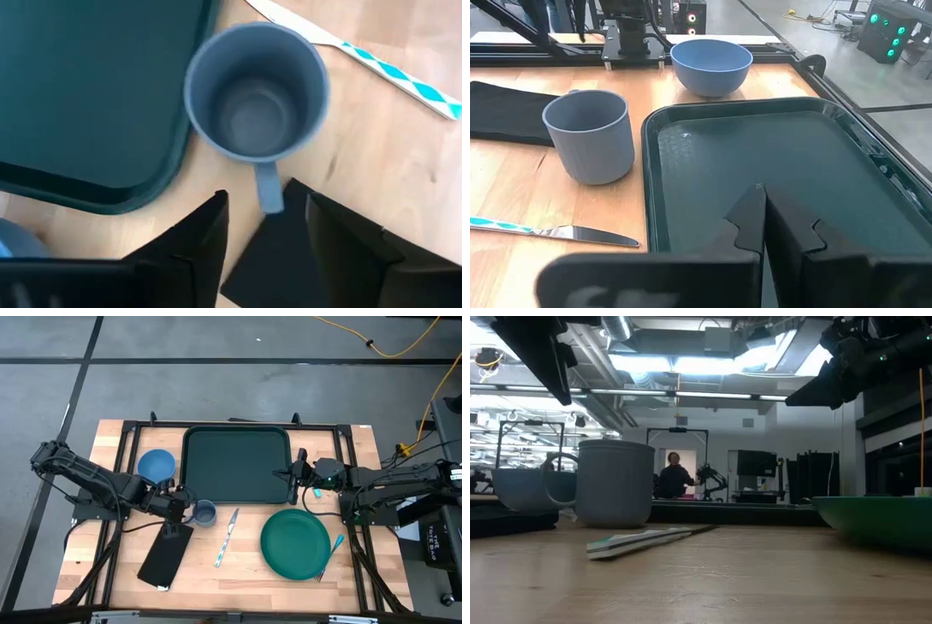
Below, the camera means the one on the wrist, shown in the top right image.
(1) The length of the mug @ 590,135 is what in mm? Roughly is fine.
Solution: Roughly 116mm
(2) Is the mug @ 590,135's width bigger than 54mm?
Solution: Yes
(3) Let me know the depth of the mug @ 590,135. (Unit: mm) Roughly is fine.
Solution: Roughly 281mm
